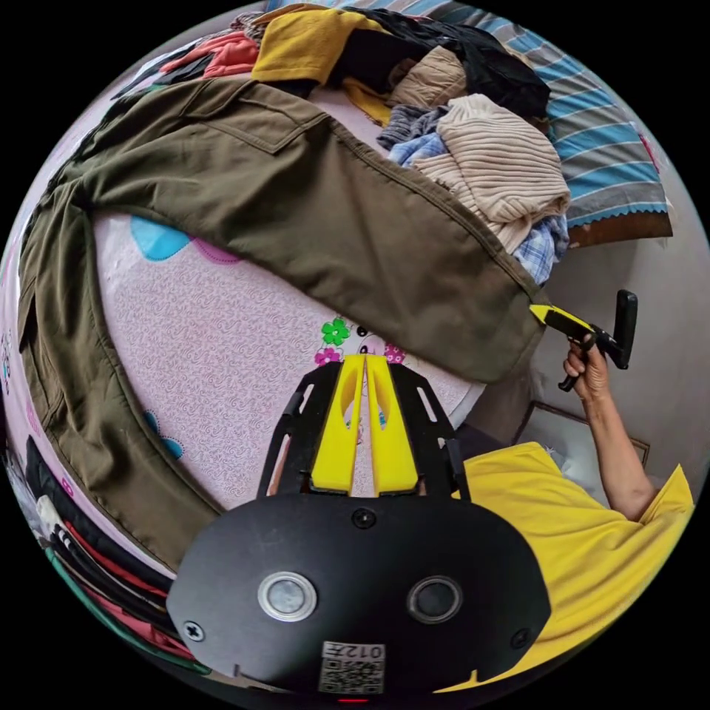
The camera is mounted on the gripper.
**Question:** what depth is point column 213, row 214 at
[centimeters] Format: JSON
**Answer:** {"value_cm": 15.9}

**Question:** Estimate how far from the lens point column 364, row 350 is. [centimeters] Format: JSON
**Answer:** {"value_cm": 25.4}

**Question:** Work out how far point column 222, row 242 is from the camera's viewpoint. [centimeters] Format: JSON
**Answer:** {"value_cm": 17.1}

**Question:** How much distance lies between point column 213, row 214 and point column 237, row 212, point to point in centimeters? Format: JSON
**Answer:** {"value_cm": 2.9}

